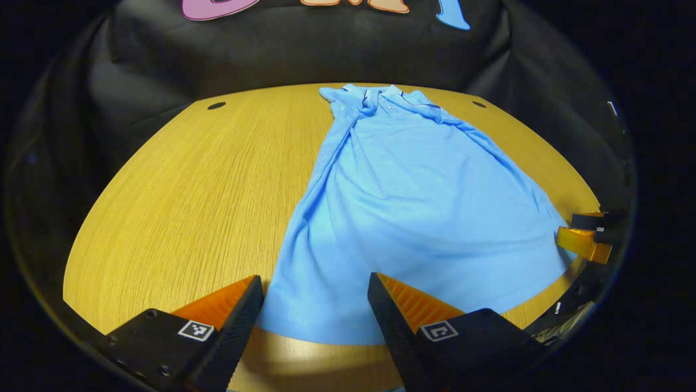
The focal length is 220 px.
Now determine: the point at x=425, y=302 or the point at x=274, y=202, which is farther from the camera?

Looks like the point at x=274, y=202.

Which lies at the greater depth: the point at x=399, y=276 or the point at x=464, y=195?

The point at x=464, y=195 is farther.

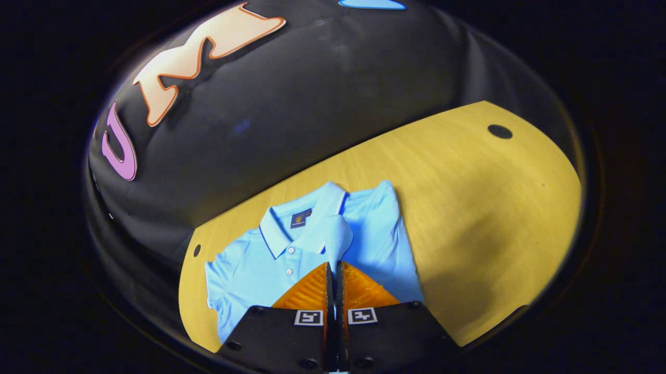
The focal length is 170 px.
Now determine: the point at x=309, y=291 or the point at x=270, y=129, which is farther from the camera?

Looks like the point at x=270, y=129.

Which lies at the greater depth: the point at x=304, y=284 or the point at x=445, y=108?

The point at x=445, y=108 is farther.

